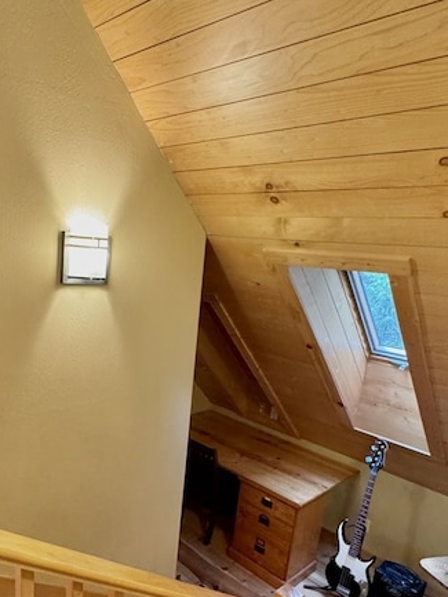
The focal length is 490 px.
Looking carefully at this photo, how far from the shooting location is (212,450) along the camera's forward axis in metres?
3.58

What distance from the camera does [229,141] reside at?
1937 mm

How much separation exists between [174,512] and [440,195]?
1969 millimetres

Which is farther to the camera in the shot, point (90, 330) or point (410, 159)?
point (90, 330)

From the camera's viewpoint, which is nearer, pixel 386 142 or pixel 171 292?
pixel 386 142

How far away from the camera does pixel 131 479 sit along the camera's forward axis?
231 cm

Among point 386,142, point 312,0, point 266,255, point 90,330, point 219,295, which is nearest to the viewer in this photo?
point 312,0

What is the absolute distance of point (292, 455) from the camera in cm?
369

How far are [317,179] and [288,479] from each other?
7.19 feet

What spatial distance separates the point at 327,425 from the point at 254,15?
2.68 m

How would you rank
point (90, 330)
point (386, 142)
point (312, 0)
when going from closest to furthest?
point (312, 0), point (386, 142), point (90, 330)

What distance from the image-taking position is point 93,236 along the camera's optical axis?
1.93 meters

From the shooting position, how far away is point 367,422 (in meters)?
3.17

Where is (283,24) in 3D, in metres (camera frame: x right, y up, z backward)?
(0.14, 0.70, -1.45)

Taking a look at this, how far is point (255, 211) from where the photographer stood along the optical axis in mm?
2223

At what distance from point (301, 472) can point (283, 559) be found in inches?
23.8

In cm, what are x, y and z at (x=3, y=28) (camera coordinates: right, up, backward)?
(-71, 84, -161)

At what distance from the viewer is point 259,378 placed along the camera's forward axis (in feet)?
11.5

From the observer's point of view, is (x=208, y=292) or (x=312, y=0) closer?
(x=312, y=0)

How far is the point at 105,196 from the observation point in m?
1.98

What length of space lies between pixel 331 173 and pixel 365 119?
0.28 meters

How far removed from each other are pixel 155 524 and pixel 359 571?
1.46m

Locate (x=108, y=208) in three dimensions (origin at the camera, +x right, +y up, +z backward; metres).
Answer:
(-0.48, 0.35, -2.00)
